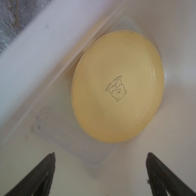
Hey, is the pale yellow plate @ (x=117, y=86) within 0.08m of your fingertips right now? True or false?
false
